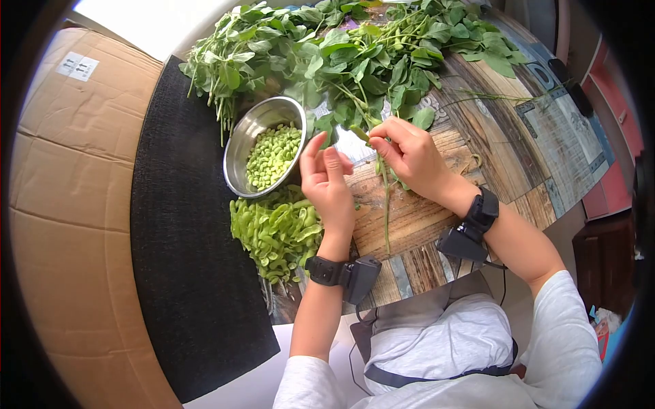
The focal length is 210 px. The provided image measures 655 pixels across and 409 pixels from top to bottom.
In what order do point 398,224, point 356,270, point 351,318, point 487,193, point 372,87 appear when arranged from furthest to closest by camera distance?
point 351,318 > point 372,87 > point 398,224 > point 356,270 > point 487,193

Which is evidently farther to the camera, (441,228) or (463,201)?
(441,228)

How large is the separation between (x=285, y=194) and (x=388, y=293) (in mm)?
236

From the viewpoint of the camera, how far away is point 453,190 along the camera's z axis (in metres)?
0.210

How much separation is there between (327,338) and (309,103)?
43.5 cm

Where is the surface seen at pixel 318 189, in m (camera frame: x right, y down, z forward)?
(-0.014, -0.016, 0.245)

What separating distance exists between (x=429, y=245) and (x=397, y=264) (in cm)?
5.5

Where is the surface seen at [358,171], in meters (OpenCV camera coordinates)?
(0.046, -0.050, 0.334)

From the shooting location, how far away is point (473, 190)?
206 mm

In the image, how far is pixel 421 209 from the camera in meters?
0.285

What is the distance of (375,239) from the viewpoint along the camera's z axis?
304 mm

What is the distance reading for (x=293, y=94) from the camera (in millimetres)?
397

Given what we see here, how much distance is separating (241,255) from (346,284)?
0.675ft

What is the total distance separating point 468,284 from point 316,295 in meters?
0.337

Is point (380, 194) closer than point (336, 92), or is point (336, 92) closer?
point (380, 194)

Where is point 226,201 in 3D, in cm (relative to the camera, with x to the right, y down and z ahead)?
(-20.0, -0.2, 37.1)

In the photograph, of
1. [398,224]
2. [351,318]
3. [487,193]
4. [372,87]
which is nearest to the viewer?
[487,193]

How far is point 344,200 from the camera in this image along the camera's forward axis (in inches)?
9.70

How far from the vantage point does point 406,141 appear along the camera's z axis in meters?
0.204

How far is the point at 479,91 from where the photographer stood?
265mm

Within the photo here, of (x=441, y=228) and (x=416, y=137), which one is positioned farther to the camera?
(x=441, y=228)

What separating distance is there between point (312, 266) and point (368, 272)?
74mm

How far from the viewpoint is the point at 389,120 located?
21.2cm
